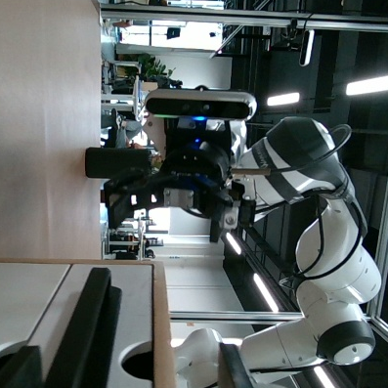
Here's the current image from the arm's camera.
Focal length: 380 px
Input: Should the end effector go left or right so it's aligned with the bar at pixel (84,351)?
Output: left
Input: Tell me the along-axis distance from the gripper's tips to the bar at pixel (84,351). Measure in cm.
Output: 1.8
